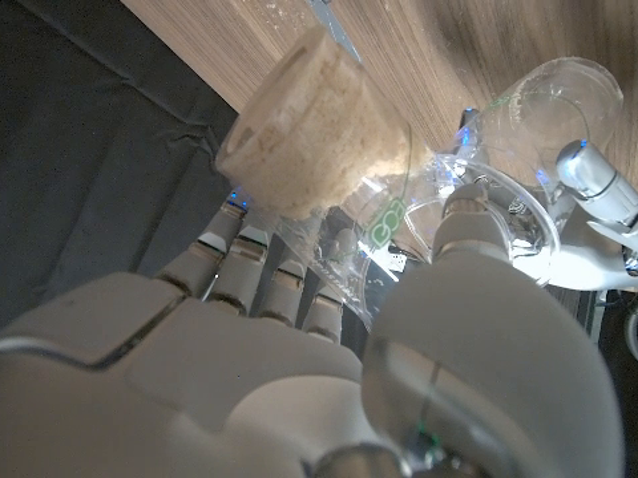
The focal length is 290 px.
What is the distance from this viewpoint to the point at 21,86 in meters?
0.351

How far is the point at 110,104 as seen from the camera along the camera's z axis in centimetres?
41.0

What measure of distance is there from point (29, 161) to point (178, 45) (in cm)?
24.5

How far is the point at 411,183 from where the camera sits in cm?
11.5

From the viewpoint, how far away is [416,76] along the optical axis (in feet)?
1.112

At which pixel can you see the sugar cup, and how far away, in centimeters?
[318, 126], 9.4 centimeters

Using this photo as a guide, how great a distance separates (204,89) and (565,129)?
493mm

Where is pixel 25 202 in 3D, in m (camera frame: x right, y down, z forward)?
(-0.366, -0.042, 0.358)

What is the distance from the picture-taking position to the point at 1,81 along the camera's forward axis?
34.0cm

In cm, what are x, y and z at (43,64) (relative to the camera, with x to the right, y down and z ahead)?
(-34.3, -20.0, 36.3)

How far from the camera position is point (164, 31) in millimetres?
422

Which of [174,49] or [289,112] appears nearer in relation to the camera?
[289,112]

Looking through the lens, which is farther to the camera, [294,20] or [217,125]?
[217,125]

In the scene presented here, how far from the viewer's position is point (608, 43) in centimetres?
25.1

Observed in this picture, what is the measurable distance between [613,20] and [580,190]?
0.178m

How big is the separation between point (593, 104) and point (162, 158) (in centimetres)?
49.2

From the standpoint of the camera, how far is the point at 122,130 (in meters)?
0.421
